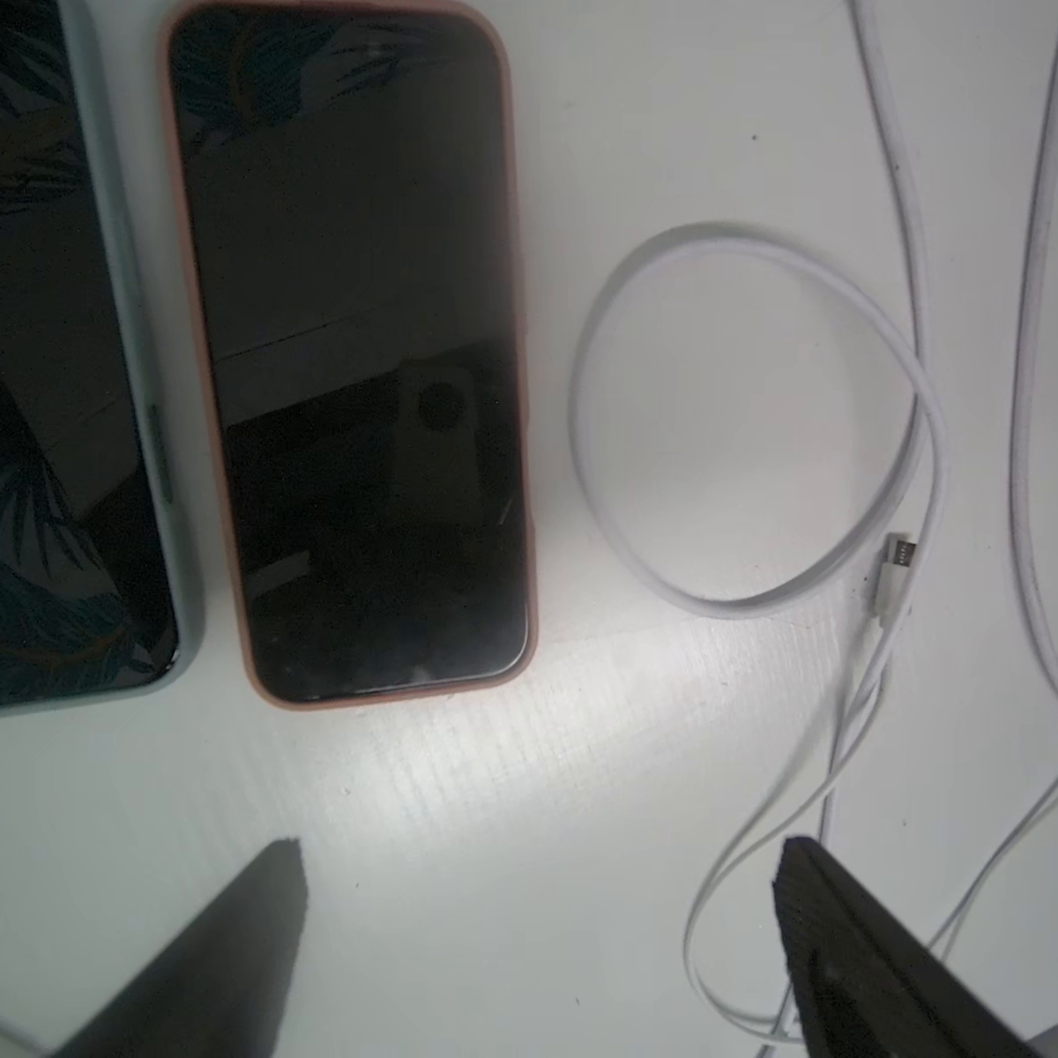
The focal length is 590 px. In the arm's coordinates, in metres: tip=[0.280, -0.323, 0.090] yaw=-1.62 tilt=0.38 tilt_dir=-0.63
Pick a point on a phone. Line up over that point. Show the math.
Phone: pixel (337, 108)
Going straight down, the gripper lands at: (487, 688)
Offset right in the image ≈ -0.030 m
Offset up in the image ≈ 0.129 m
Image right, in the arm's axes = (cos(yaw), sin(yaw)) = (cos(-1.62), sin(-1.62)) = (-0.049, -0.999)
Image up, in the arm's axes = (-sin(yaw), cos(yaw)) = (0.999, -0.049)
Move = offset right * image right + offset up * image up = -0.030 * (-0.049, -0.999) + 0.129 * (0.999, -0.049) = (0.130, 0.024) m
New position = tip + move = (0.280, -0.323) + (0.130, 0.024) = (0.410, -0.299) m
Length of the move = sqrt(0.130^2 + 0.024^2) = 0.132 m
Lined up before moving (within 0.02 m)? 0.132 >= 0.02, so no
